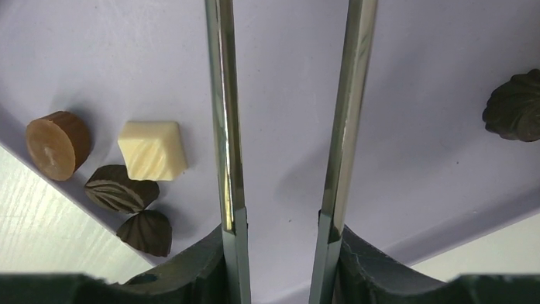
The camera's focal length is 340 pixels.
### would 0.5 in of forward travel leave the gripper short of the cream block @ 149,139
Return a boolean.
true

### Does the cream block @ 149,139 lie on the left-hand or right-hand side of the gripper?
left

### i need the depth for the dark swirl @ 527,108
I need it in inches. A rough figure will do.
5

